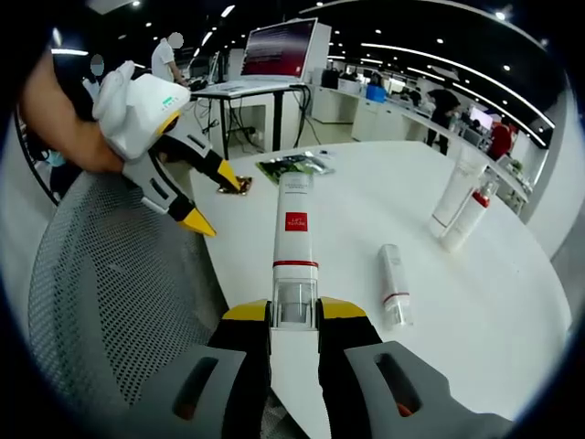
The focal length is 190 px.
> I'm checking: the small gold packet near 232,187 further than 40 cm from the camera? Yes or no?
no
> How far back from the lens is the red label near 296,221?
13.3 cm
> Work out whether the small white bottle near 395,283 or point 222,134 is the more distant one.
point 222,134
> Give me the range from the camera to point 336,124.
350.3 cm
> In this picture, how far from the camera is point 316,279?
11.4 cm
> Of point 183,257 and point 391,238, which one is farther from the camera?
point 391,238
> Estimate the camera's range to point 443,240.
28.9 cm
